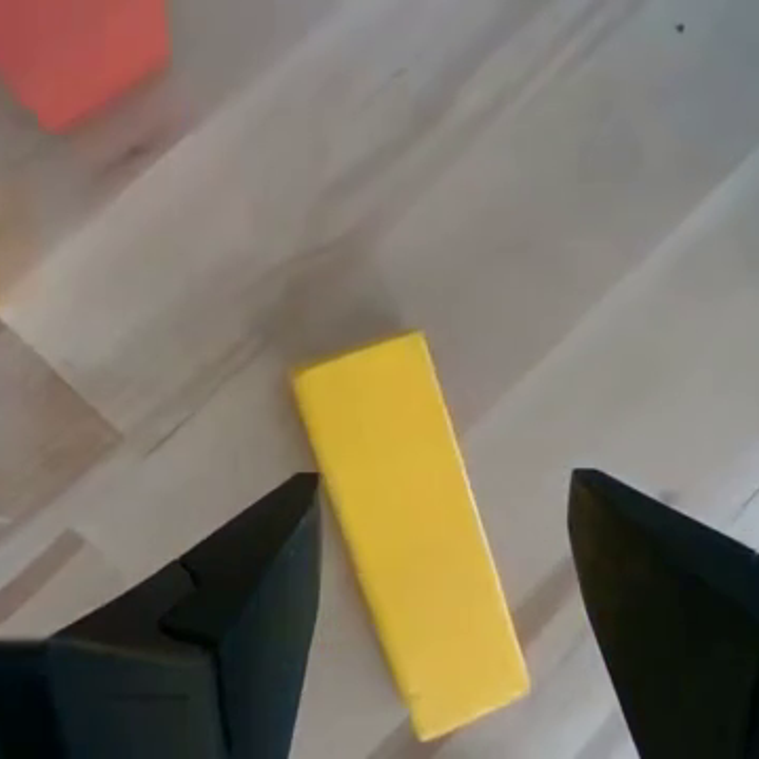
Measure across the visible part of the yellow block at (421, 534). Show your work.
Actual size ≈ 3.0 cm
Edge pixels: (352, 558), (478, 516)
Apparent size = sqrt((478 - 352)^2 + (558 - 516)^2) = 133 px
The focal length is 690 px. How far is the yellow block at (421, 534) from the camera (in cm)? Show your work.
Distance from the camera = focal length * actual size / apparent size = 690 * 3.0 / 133 = 15.6 cm
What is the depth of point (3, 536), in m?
0.143
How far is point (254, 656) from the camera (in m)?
0.070
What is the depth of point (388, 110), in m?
0.153
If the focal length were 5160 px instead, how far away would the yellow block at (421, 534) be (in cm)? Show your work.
Distance from the camera = focal length * actual size / apparent size = 5160 * 3.0 / 133 = 116.4 cm
